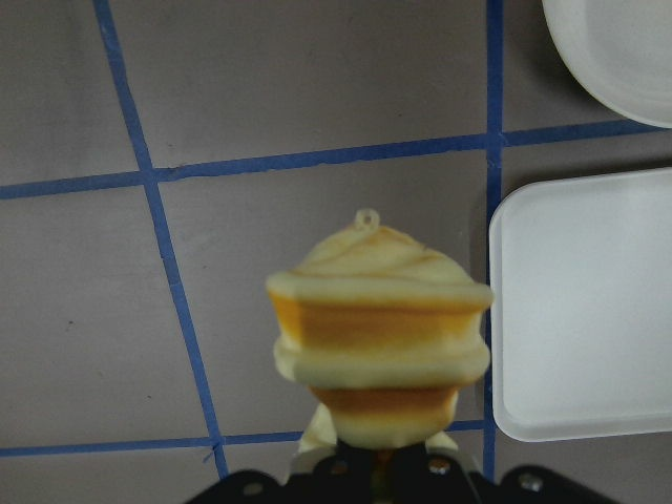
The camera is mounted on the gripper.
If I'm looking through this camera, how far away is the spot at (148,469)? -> 17.7 inches
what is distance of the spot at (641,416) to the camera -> 15.9 inches
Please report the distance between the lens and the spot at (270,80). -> 12.4 inches
